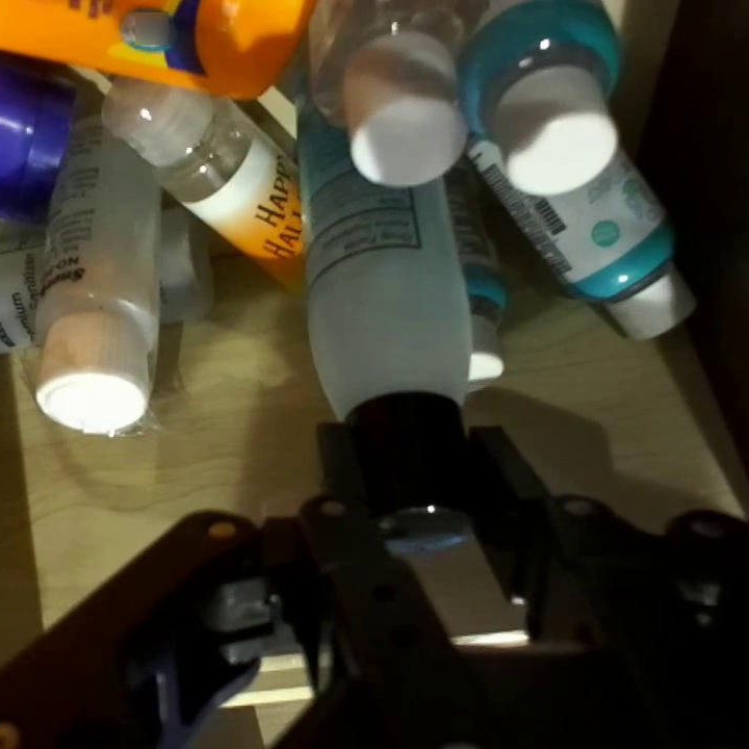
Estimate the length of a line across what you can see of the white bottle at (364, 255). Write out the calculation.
Physical size ≈ 3.5 cm
Endpoints: (306, 259), (458, 251)
Size in pixels = sqrt((458 - 306)^2 + (259 - 251)^2) = 152 px
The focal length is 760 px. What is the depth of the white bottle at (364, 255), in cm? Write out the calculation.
Depth = focal length * physical size / size in pixels = 760 * 3.5 / 152 = 17.5 cm
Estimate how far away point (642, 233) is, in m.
0.218
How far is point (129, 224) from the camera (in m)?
0.220
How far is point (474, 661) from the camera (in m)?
0.087
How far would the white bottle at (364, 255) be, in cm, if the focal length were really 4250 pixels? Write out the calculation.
Depth = focal length * physical size / size in pixels = 4250 * 3.5 / 152 = 97.9 cm
